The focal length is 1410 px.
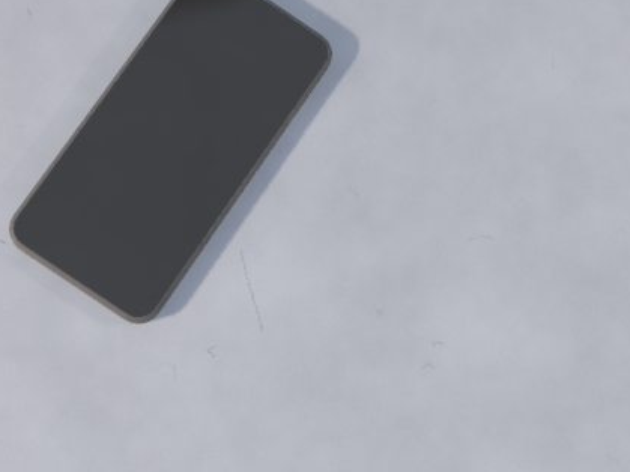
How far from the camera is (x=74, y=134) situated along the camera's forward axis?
58.6cm

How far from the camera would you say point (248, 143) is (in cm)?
59.3

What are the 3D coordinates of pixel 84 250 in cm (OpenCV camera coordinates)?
(-9.4, 0.6, 57.8)

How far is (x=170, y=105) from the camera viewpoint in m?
0.592

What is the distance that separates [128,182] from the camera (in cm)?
58.4

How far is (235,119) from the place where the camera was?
23.38 inches

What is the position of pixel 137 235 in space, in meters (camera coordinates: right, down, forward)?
(-0.073, 0.000, 0.581)

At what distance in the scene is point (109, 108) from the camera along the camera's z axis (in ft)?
1.930

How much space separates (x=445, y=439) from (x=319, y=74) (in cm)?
16.3

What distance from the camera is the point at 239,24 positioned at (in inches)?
23.65

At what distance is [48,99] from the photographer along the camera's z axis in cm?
59.5
